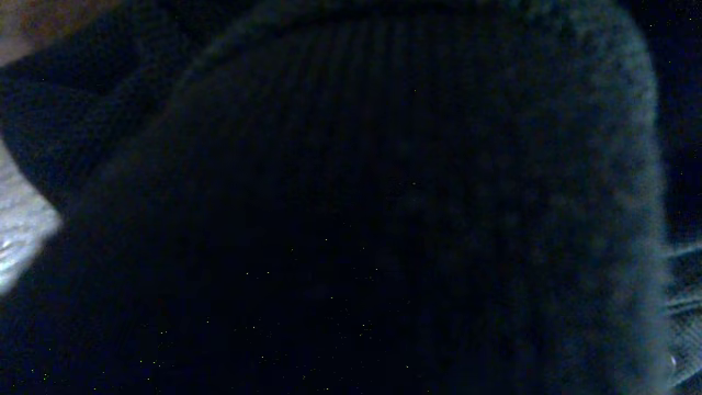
pixel (236, 241) distance from lens: 4.6cm.
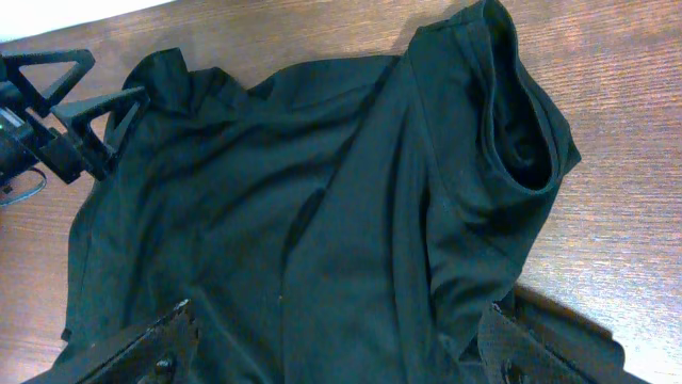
pixel (117, 286) distance from lens: 39.2cm.
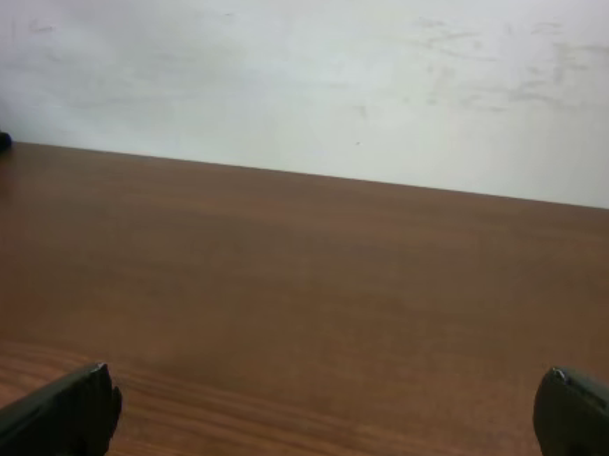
pixel (175, 445) distance from lens: 27.6cm.
